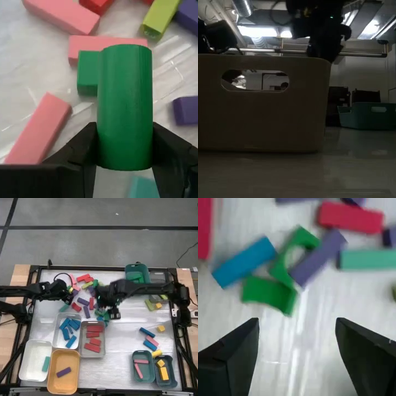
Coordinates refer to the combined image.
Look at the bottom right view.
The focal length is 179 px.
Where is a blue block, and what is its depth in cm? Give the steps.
Position in the image: (243, 261)
Edge pixels: (216, 280), (271, 244)
Size in the image = √((271 - 216)² + (280 - 244)²) = 66 px
Real size ≈ 7.5 cm
Depth = focal length · real size / size in the image = 179 · 7.5 / 66 = 20.3 cm
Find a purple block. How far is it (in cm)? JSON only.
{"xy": [318, 257], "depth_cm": 21.0}
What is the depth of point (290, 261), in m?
0.224
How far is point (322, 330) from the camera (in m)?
0.249
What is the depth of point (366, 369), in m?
0.073
